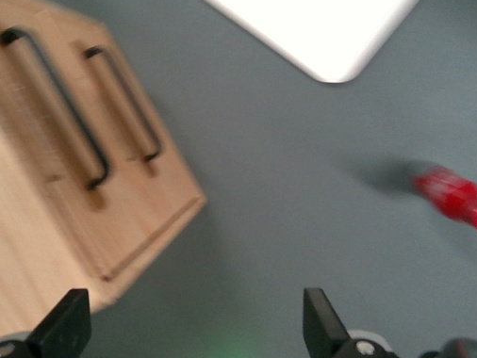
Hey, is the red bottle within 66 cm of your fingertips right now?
yes
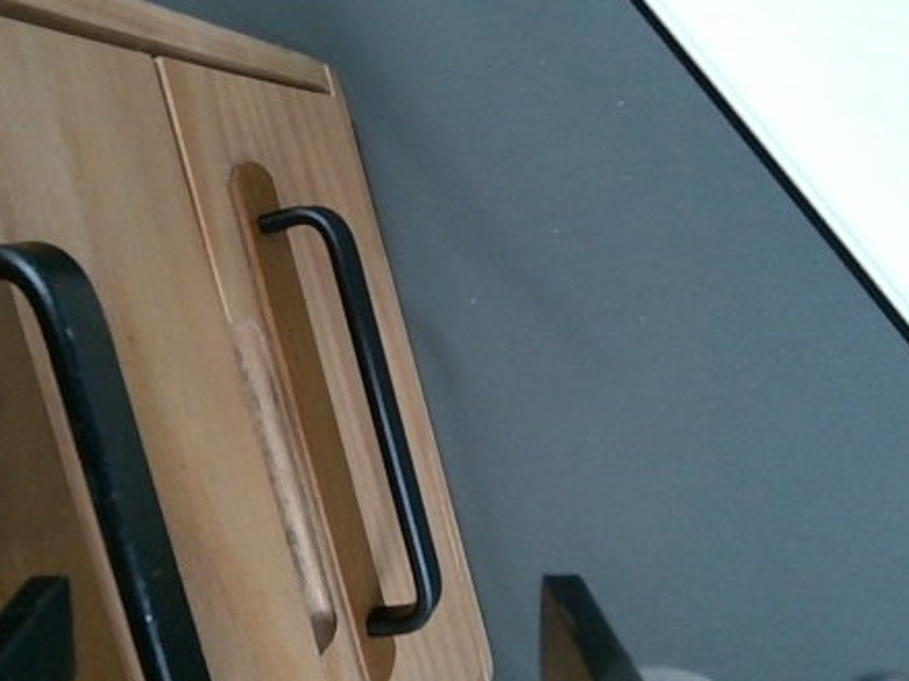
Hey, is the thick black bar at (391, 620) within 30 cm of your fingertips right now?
yes
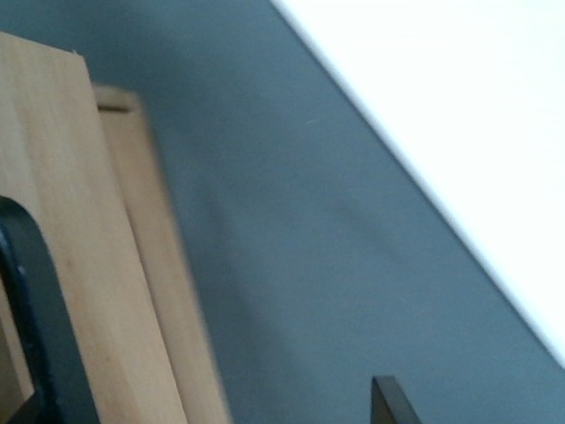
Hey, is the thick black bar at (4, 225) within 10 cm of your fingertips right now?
yes
